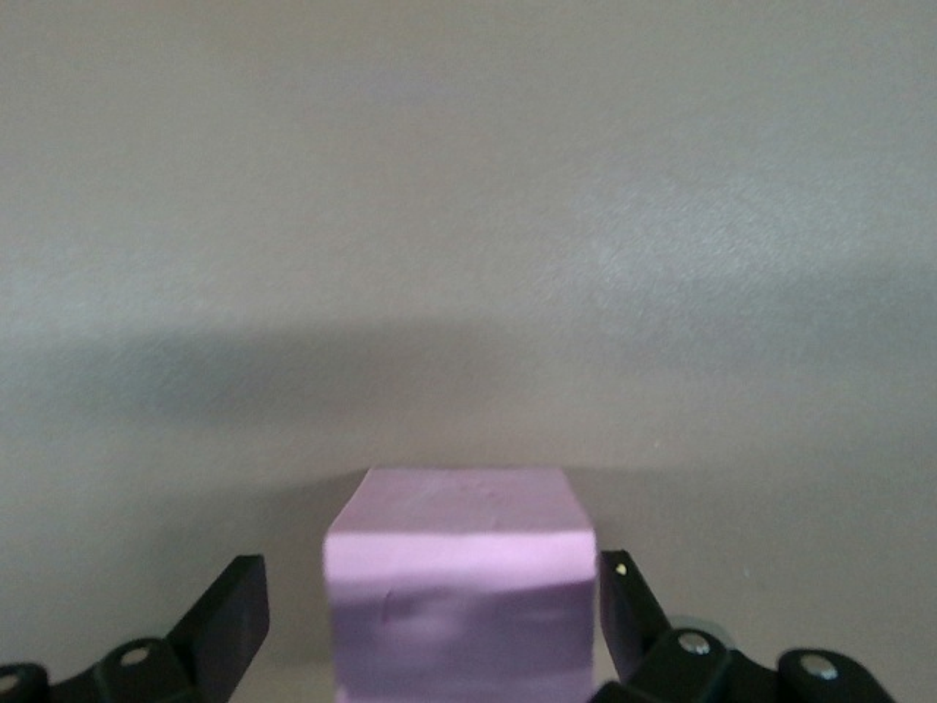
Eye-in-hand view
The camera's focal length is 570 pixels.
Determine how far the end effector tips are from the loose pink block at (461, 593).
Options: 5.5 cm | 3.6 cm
3.6 cm
